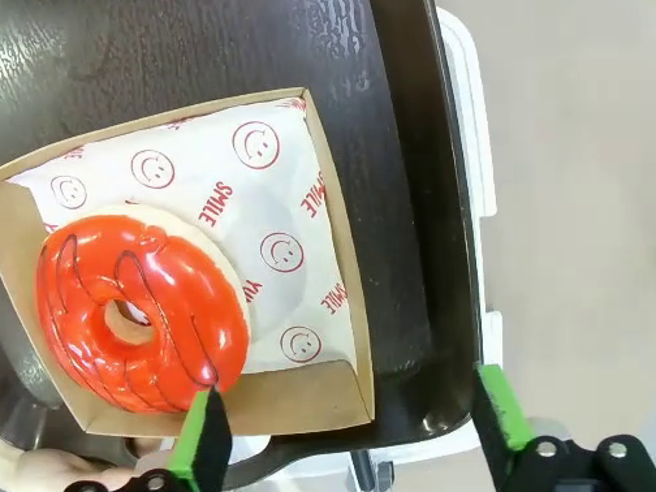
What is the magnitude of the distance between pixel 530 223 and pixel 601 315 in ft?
0.567

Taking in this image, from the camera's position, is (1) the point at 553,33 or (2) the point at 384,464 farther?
(2) the point at 384,464

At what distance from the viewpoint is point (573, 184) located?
0.434 meters

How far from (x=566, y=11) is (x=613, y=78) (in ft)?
0.286

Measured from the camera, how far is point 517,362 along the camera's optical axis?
1.628 feet

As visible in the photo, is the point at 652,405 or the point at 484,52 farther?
the point at 652,405

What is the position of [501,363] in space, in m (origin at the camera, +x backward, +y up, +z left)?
(-0.484, -0.127, -0.192)

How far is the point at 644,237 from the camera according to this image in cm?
46.9

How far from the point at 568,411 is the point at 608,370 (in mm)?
76

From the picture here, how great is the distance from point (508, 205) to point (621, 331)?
257 mm

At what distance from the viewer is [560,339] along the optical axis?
496 millimetres

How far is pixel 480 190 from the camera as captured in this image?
0.421m

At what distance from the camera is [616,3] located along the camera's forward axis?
37.6cm

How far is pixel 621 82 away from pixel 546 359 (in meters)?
0.320

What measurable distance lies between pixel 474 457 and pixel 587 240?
0.982 feet

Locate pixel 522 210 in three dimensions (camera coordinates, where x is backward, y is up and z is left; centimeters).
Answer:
(-43.4, 3.5, -19.0)

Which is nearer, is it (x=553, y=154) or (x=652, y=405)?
(x=553, y=154)

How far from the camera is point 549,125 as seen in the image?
0.410 meters

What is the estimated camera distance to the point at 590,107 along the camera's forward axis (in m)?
0.410

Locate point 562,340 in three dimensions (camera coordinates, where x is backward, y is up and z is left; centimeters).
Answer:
(-49.8, -10.8, -27.5)

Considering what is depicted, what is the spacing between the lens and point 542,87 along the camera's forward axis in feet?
1.302
